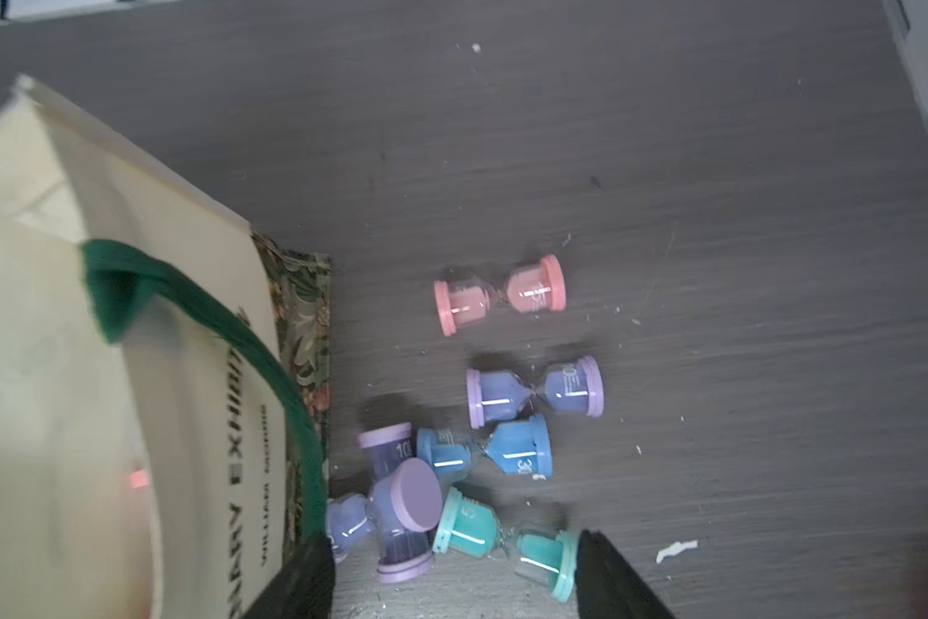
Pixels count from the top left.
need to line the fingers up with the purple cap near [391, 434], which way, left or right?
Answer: Left
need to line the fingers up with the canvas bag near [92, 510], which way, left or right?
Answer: Left
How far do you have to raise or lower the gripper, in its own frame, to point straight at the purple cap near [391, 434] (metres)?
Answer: Down: 0.129 metres
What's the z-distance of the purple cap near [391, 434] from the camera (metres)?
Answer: Around 0.316 metres
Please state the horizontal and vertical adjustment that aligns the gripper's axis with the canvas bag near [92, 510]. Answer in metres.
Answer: Left: 0.232 metres, down: 0.125 metres
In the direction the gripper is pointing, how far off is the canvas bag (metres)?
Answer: Around 0.111 metres
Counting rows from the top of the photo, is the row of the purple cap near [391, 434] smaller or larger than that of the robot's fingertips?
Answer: Smaller
